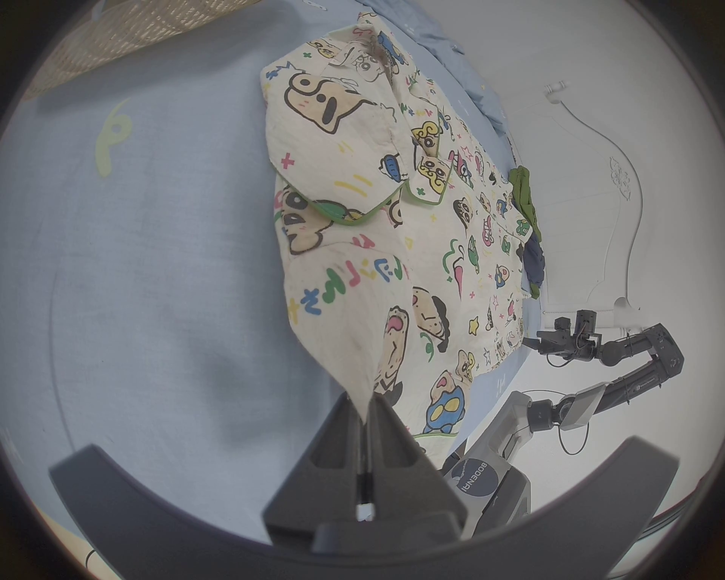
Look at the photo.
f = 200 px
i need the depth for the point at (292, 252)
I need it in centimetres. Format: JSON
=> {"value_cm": 8.0}
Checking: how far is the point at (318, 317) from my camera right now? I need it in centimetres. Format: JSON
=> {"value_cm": 7.3}
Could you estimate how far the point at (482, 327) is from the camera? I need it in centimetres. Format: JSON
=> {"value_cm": 22.2}
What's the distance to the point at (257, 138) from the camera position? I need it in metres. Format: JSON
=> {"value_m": 0.082}
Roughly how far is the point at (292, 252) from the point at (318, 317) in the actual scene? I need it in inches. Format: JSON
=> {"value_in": 1.2}
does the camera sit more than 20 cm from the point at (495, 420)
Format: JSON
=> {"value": true}
